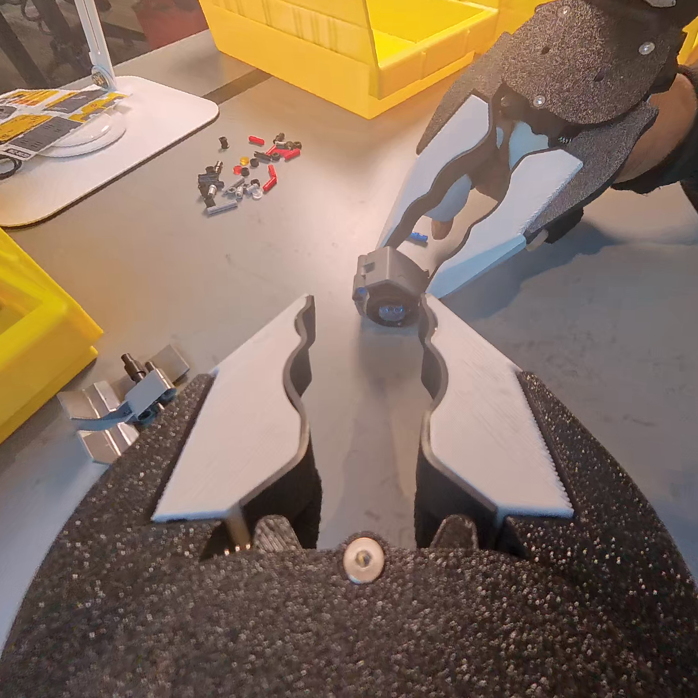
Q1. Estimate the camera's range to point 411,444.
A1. It's 18.4 cm away.

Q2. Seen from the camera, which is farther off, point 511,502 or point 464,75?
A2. My answer is point 464,75.

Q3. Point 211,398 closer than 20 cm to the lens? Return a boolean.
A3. True

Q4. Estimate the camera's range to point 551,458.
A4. The camera is 7.0 cm from point 551,458.

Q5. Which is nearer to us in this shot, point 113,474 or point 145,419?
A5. Looks like point 113,474.

